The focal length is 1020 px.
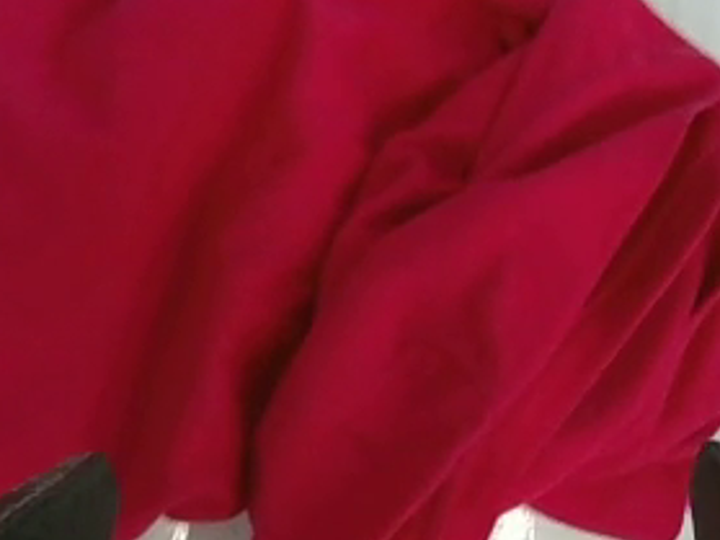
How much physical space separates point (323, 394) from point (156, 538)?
7.1 cm

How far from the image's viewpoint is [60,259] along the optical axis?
0.938 ft

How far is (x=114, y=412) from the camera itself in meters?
0.291

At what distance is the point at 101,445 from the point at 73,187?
0.073 meters

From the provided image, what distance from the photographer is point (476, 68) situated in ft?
1.098

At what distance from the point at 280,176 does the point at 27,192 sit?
0.069m

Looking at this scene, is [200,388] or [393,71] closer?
[200,388]

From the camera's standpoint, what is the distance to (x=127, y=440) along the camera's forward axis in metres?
0.292

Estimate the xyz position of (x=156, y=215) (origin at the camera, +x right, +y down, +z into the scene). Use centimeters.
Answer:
(-5.8, -1.5, 29.5)

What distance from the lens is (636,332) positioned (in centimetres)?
30.7

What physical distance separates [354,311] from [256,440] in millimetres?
46

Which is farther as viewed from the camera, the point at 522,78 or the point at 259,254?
the point at 522,78

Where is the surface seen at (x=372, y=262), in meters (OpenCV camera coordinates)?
(0.004, -0.002, 0.286)

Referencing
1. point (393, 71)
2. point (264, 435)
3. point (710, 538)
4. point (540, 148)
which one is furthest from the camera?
point (393, 71)

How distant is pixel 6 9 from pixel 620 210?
17.8 cm

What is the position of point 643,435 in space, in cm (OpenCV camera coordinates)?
(9.3, 5.4, 32.4)

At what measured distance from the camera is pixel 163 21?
291 mm

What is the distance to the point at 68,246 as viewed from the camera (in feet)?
0.942

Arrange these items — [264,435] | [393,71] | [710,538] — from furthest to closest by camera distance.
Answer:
[393,71] → [264,435] → [710,538]

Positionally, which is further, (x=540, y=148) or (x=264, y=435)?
(x=540, y=148)

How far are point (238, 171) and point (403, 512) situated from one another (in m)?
0.107

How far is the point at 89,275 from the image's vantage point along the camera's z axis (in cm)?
28.9

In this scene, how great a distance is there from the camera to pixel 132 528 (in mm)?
287
